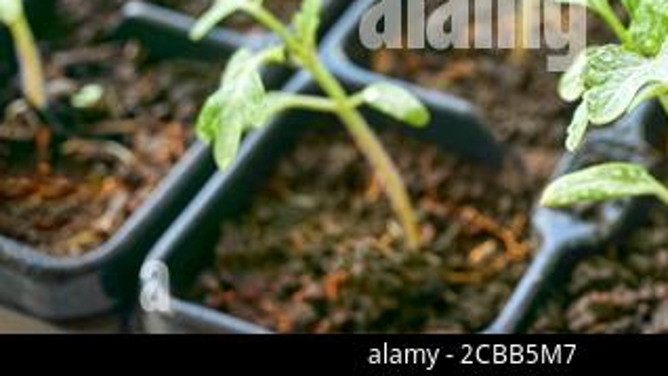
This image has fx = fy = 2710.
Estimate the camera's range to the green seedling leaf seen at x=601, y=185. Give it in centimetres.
The depth is 37.7 centimetres.
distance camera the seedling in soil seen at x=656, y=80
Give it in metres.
Maybe 0.349 metres.
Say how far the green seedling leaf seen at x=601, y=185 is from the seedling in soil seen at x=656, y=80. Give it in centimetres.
~3.2 centimetres
